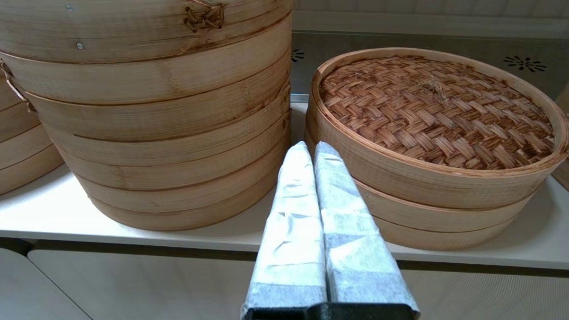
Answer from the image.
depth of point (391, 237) Somewhere near 31.7 cm.
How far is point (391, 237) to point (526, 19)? Around 65.9 cm, point to point.
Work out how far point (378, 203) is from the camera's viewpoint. It's about 29.8 cm away.
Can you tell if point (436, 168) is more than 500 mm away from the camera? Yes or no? no
